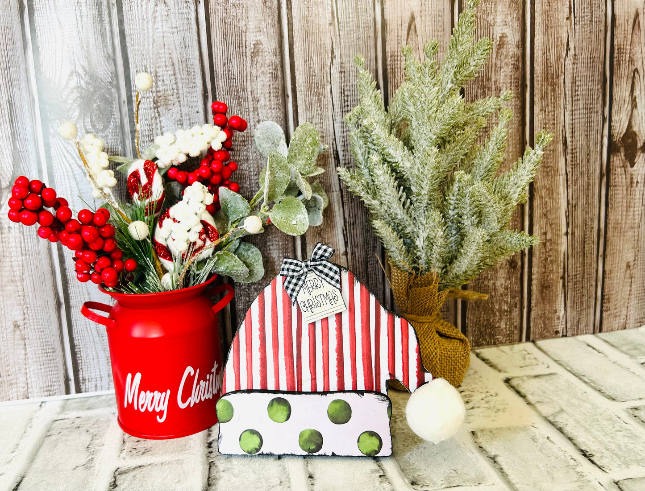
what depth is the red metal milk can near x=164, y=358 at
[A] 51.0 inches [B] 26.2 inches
[B] 26.2 inches
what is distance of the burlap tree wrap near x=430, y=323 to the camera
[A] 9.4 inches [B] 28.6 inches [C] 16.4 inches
[B] 28.6 inches
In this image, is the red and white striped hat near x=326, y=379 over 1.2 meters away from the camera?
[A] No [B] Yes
[A] No
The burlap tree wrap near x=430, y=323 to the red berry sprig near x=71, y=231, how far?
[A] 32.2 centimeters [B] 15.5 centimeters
[A] 32.2 centimeters
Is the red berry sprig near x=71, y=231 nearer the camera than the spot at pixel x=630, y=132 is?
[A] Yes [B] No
[A] Yes
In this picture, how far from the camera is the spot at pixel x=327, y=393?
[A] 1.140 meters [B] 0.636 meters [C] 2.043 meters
[B] 0.636 meters
